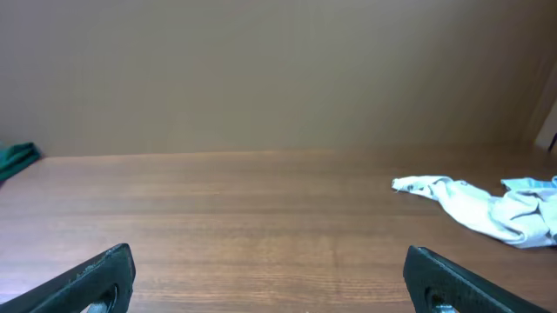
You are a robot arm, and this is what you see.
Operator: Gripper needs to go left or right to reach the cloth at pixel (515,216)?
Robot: Right for the cloth at pixel (515,216).
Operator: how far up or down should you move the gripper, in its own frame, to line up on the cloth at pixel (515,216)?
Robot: Shift 0.150 meters down.
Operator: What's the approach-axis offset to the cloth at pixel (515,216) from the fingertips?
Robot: About 0.225 meters, forward only.
